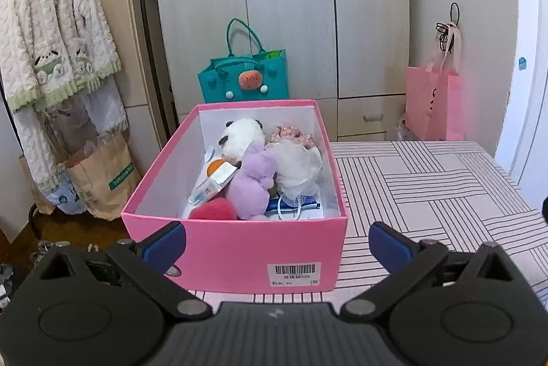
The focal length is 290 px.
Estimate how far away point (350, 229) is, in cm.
35.9
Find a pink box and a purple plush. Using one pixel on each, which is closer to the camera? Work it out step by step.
Pink box: at (227, 256), depth ≈ 24.8 cm
Purple plush: at (248, 189), depth ≈ 35.6 cm
Depths: 24.8 < 35.6
Closer to the camera: pink box
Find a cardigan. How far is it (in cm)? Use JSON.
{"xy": [58, 50], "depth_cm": 76.8}
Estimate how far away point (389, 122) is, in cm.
130.3
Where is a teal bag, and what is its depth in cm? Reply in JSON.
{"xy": [218, 79], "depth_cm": 94.4}
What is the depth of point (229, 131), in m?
0.439
